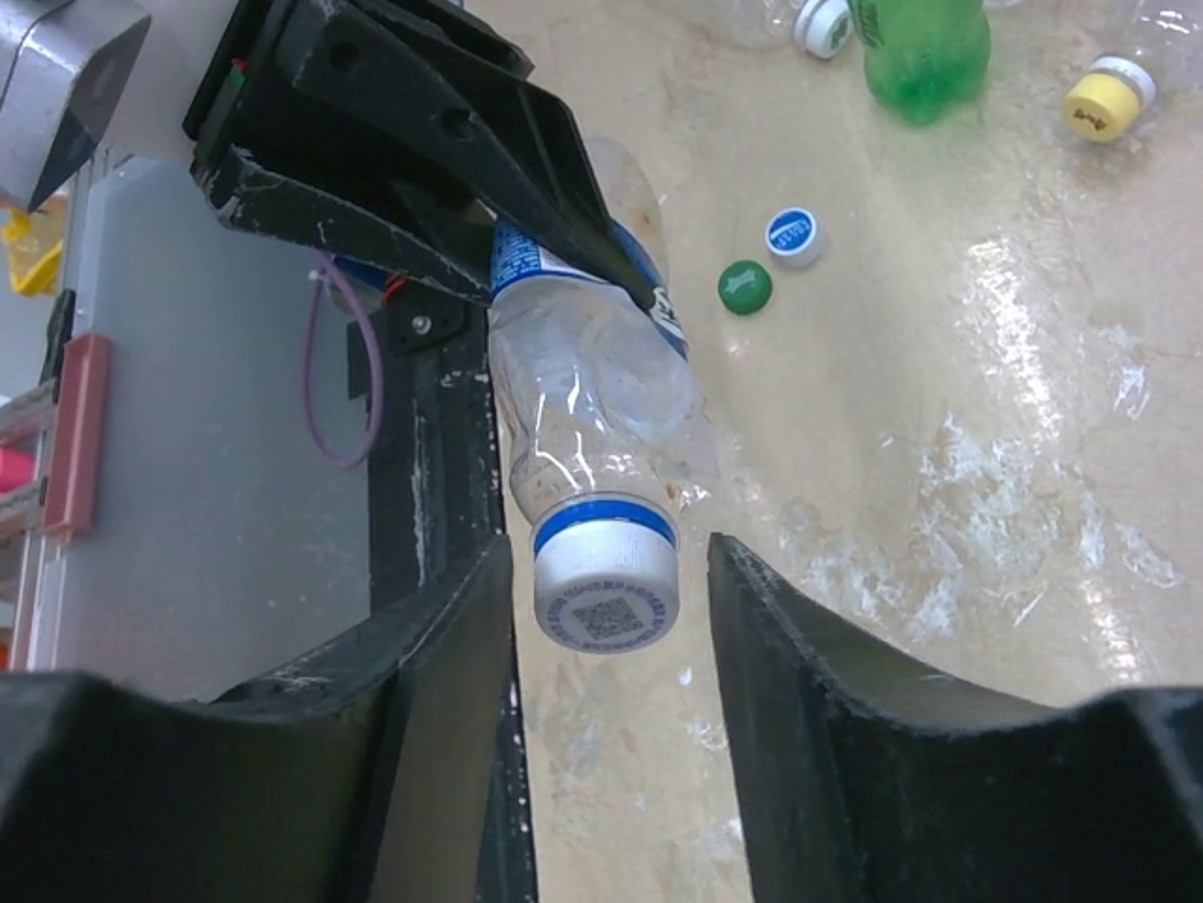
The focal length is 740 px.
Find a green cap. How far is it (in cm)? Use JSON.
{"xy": [747, 286], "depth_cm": 41.5}
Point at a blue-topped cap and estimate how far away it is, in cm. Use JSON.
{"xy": [794, 234], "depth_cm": 40.7}
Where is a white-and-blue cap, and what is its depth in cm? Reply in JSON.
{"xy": [606, 589], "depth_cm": 13.9}
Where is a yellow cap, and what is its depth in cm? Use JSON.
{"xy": [1108, 96], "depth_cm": 31.8}
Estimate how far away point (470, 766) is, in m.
0.110
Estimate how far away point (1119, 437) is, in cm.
32.6
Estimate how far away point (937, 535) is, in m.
0.353
